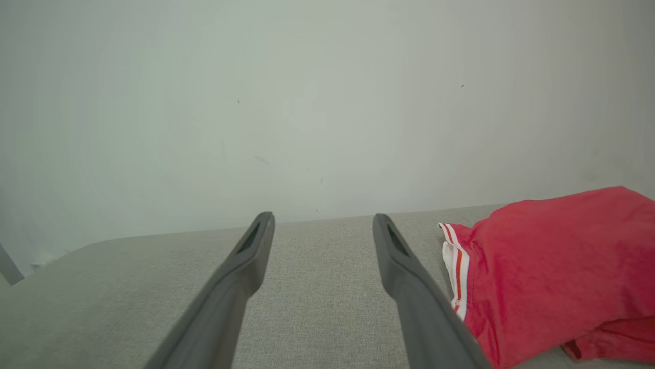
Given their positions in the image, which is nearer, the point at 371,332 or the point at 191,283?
the point at 371,332

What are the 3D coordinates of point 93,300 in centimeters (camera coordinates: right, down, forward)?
(-33.4, 16.6, 34.6)

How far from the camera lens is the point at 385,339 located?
0.734 ft

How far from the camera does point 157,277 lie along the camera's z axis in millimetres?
363

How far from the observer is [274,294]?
29.5 centimetres

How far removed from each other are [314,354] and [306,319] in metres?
0.039

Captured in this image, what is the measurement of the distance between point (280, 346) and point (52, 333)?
31.6 cm

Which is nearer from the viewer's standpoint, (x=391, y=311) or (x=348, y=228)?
(x=391, y=311)

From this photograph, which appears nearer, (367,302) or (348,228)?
(367,302)

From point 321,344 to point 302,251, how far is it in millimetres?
148

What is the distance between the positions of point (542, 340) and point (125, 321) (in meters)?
0.417

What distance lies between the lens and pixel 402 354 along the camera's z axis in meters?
0.209

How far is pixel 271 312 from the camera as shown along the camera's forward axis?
10.73 inches

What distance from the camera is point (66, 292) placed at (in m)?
0.384

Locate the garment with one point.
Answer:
(552, 277)

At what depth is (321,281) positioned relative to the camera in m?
0.304

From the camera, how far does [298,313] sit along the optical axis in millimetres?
266

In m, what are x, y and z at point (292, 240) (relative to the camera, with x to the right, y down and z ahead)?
(-0.053, 0.090, 0.399)
